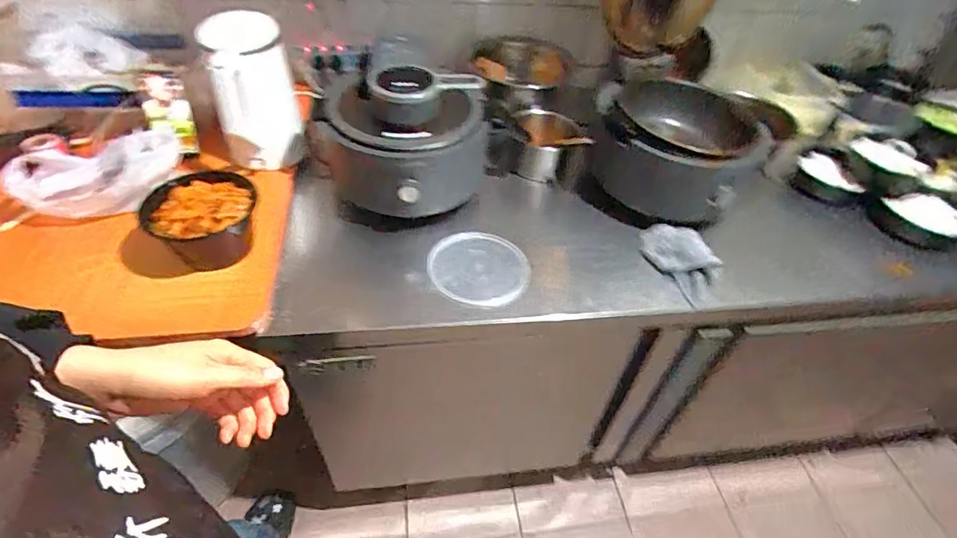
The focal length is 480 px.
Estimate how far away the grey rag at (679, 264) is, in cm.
85.9
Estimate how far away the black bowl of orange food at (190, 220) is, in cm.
77.6
